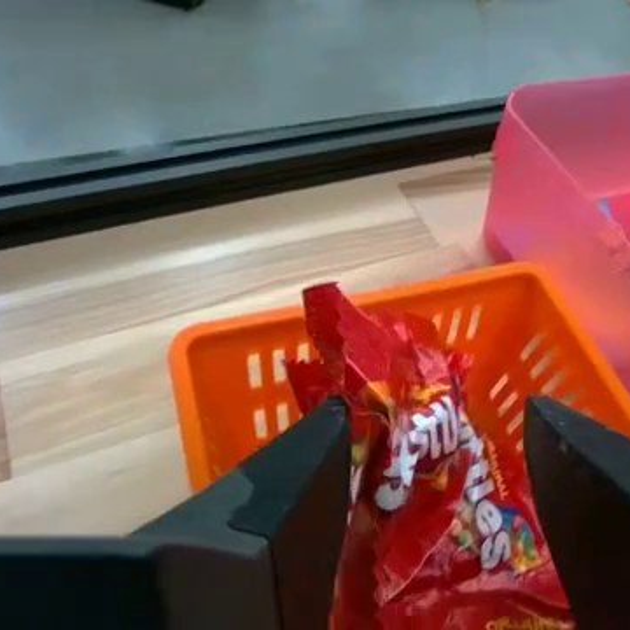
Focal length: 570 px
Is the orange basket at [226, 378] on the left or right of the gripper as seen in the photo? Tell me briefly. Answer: Aligning the TCP with the orange basket at [226, 378] requires a shift to the left.
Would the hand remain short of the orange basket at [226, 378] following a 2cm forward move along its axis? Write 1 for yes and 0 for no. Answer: 1
